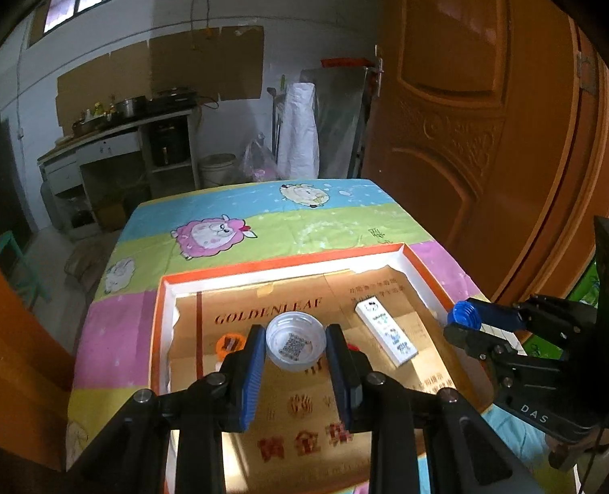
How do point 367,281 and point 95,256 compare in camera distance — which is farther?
point 95,256

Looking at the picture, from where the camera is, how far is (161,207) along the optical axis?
0.427 m

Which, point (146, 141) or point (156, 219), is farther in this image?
point (146, 141)

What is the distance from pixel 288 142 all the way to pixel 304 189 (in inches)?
39.30

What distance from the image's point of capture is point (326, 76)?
4.631 feet

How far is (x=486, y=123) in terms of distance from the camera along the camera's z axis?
0.435 metres

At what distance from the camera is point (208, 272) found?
9.81 inches

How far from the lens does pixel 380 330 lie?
219 mm

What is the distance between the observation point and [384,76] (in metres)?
0.799

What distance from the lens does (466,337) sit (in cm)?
13.9

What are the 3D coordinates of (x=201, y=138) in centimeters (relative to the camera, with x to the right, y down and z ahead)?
(-79.8, -87.3, 170.1)

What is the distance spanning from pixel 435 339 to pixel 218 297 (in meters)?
0.242

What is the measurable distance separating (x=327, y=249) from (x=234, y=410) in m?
0.288

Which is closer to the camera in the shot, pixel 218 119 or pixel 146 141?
pixel 146 141

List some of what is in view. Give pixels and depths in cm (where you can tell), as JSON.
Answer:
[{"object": "clear white bottle cap", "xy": [296, 340]}, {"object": "white rectangular box", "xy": [386, 334], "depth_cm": 21.6}, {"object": "bright cartoon-sheep cloth", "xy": [259, 212], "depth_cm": 41.1}, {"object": "blue cap", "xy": [465, 315], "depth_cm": 15.6}, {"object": "orange-rimmed cardboard tray", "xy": [284, 268], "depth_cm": 27.6}, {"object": "orange door", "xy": [481, 127], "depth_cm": 45.5}]

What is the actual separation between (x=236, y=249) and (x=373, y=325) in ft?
0.673

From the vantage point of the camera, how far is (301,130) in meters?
1.282

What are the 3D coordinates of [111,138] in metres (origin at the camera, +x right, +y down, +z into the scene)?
(-1.153, -0.698, 1.054)
